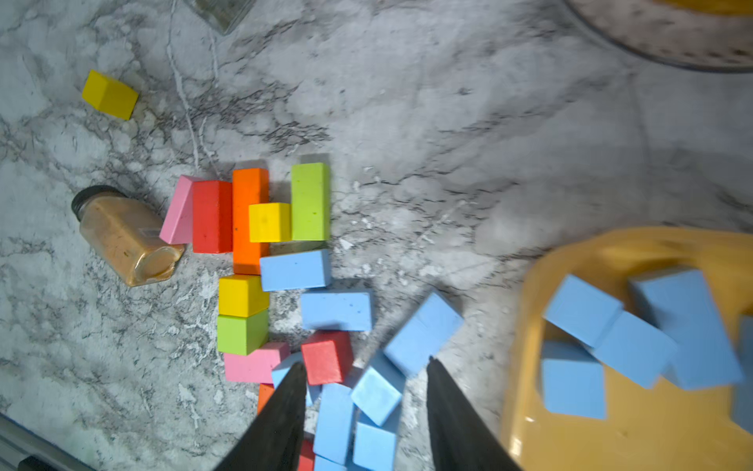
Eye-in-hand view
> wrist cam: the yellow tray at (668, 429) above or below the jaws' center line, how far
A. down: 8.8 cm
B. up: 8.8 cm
A. down: 8.8 cm
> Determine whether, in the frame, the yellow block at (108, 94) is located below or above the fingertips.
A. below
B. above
B. above
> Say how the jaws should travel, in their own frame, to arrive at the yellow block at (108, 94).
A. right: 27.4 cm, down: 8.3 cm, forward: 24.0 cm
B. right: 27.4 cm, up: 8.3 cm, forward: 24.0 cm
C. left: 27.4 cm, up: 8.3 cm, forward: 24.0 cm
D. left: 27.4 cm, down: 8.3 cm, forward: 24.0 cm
C. left: 27.4 cm, up: 8.3 cm, forward: 24.0 cm
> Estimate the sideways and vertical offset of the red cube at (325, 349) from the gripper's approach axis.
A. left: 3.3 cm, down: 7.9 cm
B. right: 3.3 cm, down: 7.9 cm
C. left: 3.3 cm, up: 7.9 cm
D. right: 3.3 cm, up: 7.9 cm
A. left: 3.3 cm, down: 7.9 cm
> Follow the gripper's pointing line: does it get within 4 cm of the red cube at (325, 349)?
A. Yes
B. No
B. No
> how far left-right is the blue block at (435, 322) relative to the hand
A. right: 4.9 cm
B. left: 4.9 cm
A. right: 4.9 cm
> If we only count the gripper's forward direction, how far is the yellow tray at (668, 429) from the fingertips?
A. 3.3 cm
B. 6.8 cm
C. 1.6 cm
A. 3.3 cm
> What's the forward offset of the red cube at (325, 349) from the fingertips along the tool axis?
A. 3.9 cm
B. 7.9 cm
B. 7.9 cm
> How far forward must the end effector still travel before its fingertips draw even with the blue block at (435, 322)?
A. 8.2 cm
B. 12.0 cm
A. 8.2 cm
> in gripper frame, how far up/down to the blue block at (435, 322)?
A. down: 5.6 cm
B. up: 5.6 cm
A. down: 5.6 cm
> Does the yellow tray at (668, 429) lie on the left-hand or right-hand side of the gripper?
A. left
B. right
B. right
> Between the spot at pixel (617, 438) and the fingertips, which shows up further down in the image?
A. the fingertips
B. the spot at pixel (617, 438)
B. the spot at pixel (617, 438)
